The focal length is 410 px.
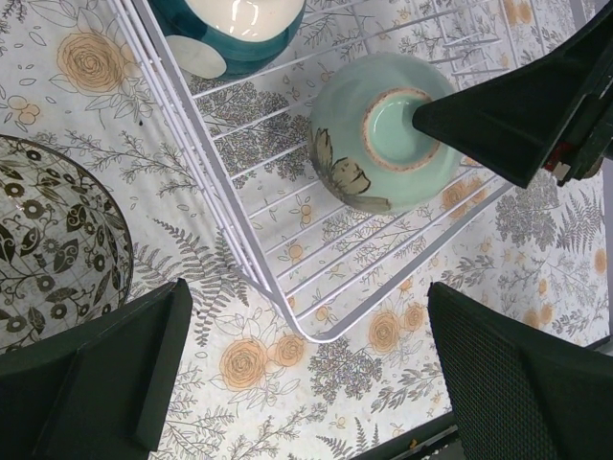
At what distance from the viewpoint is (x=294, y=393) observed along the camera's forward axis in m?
0.344

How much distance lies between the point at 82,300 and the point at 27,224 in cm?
5.2

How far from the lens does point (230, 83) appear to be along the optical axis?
29.9cm

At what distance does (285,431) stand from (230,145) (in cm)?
23.7

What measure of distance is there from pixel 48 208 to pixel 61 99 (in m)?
0.078

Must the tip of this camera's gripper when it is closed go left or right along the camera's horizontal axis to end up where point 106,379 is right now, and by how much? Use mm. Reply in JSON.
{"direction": "left", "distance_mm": 44}

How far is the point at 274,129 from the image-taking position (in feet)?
1.113

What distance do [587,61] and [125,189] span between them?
274 millimetres

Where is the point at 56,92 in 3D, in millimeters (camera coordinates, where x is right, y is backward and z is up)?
(-156, -258, 86)

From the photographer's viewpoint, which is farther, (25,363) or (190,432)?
(190,432)

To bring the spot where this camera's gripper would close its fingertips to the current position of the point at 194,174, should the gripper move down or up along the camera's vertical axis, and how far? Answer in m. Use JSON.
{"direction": "up", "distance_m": 0.058}

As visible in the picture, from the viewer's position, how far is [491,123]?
8.85 inches

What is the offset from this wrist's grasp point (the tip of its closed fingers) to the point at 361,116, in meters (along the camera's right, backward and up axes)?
(0.034, -0.108, 0.091)

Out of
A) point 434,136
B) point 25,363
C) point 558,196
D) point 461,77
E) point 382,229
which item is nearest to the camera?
point 25,363

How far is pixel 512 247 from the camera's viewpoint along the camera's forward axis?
515mm

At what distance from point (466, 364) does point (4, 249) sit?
238mm

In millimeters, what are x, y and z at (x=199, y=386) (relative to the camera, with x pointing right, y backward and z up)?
(-79, -303, -116)

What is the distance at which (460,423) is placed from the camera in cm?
11.5

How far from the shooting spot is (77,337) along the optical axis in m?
0.091

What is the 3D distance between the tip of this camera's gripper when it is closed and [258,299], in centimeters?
18.7

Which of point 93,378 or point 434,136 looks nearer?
point 93,378

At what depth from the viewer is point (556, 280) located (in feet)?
1.871

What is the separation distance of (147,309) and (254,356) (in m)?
0.228

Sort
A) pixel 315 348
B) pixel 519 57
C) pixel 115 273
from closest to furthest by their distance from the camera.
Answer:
pixel 115 273, pixel 315 348, pixel 519 57

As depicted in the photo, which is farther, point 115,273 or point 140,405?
point 115,273

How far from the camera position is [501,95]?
219 millimetres

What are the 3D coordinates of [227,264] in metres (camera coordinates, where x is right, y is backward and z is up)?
(-0.060, -0.316, -0.027)
